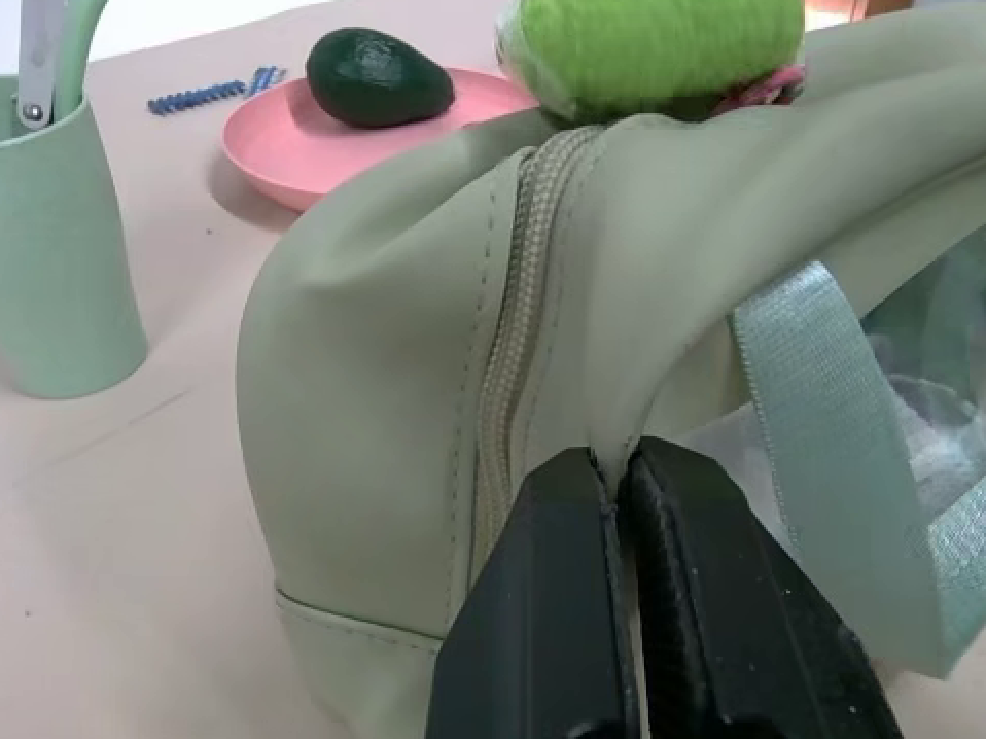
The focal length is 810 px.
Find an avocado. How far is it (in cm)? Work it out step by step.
Pixel: (369, 77)
Edge pixels: (307, 77), (449, 77)
Apparent size = 449 - 307 = 142 px
True size ≈ 8.6 cm
Depth = focal length * true size / apparent size = 810 * 8.6 / 142 = 49.1 cm
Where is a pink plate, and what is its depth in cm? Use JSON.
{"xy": [297, 153], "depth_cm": 47.5}
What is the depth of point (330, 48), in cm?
47.0
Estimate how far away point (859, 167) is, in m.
0.117
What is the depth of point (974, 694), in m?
0.230
